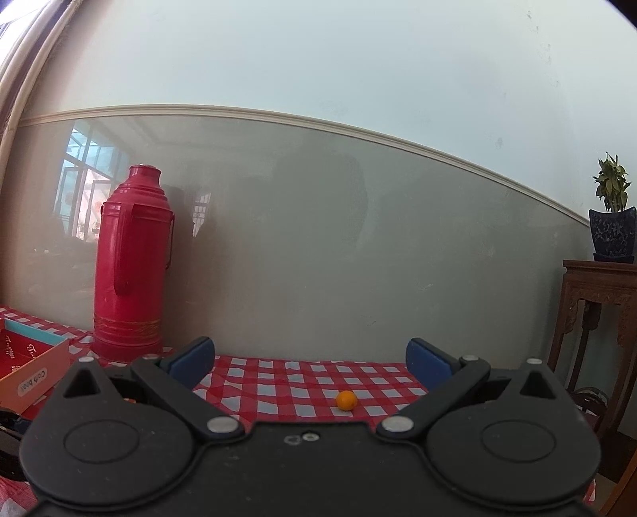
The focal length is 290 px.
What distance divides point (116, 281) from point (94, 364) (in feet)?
1.388

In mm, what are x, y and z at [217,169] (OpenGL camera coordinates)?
(-206, 219, -599)

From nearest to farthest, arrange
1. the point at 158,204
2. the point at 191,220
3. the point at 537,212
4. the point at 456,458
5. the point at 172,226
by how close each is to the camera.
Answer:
the point at 456,458
the point at 158,204
the point at 172,226
the point at 191,220
the point at 537,212

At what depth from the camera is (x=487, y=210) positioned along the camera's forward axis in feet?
2.373

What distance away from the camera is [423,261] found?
0.688 metres

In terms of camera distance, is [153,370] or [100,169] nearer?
[153,370]

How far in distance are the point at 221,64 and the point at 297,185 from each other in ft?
1.296

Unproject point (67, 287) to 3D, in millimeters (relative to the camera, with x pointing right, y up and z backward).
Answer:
(-588, -42, -535)

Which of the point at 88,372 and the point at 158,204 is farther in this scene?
the point at 158,204

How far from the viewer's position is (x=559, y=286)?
0.800 metres

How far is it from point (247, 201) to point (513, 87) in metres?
1.062

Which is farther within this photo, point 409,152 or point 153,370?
point 409,152

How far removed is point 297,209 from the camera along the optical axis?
2.073 ft

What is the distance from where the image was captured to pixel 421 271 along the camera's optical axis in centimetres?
68.7

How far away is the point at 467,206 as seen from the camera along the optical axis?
2.329 ft

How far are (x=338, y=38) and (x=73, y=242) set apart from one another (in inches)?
34.63

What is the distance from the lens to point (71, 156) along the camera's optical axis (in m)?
0.526

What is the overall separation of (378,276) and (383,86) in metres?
0.513

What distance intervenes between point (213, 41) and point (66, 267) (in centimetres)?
69.5

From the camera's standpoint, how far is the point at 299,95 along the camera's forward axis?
63.7cm

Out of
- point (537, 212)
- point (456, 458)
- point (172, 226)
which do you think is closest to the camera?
point (456, 458)

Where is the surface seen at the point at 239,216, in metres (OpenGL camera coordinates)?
(-0.153, 0.113, -0.611)

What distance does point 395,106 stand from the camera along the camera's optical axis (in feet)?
2.234
